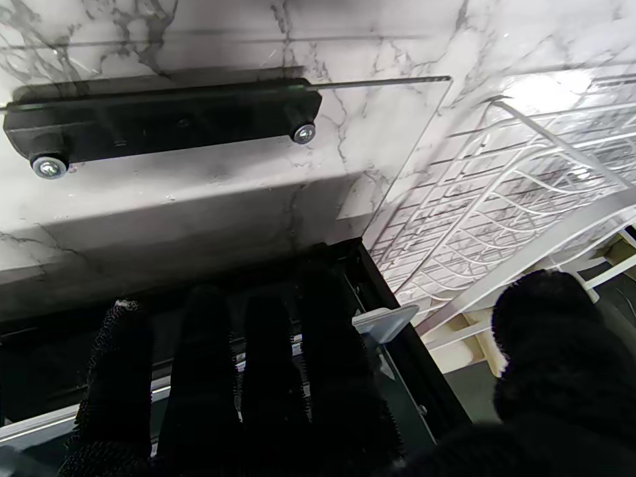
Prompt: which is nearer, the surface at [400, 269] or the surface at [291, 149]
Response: the surface at [291, 149]

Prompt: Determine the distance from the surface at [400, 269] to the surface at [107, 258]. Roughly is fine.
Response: approx. 35 centimetres

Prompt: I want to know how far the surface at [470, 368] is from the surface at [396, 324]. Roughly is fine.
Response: approx. 67 centimetres

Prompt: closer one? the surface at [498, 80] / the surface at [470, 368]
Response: the surface at [498, 80]

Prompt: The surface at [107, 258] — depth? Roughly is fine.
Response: approx. 22 centimetres

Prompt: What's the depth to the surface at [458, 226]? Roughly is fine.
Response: approx. 39 centimetres

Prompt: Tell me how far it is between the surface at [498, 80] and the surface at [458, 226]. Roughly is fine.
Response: approx. 17 centimetres

